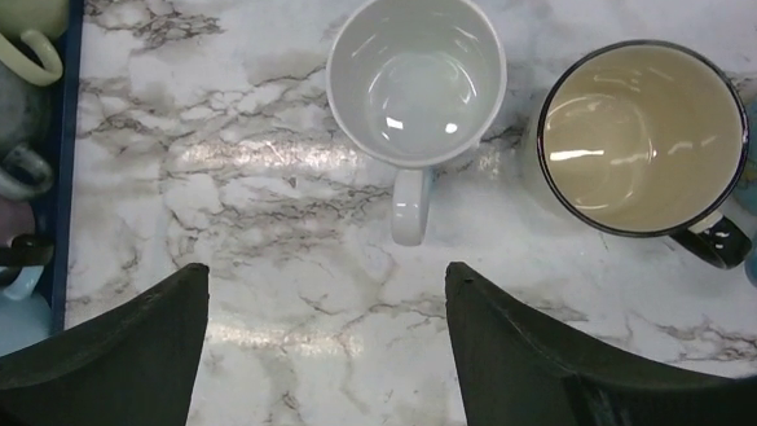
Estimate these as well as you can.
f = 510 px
am I lined up on the white mug at (416, 70) to within 4 centimeters
Yes or no?
=> No
The dark blue tray at (51, 209) - right of the hand or not? Yes or no?
=> No
How far does the cream mug at (637, 140) sit to either side of the jaws, in centimetres? Just the number. Count right as positive.
=> 18.0
Along the gripper's pointing direction, would the dark blue tray at (51, 209) lie beyond a 10 centimeters advance? Yes or no?
=> Yes
What is the depth value of the white mug at (416, 70), in centimetres? Just the number.
=> 32.9
What is the projected distance from the fingertips to the cream mug at (637, 140) along the approach direction, in centimetres? Just the number.
=> 14.2
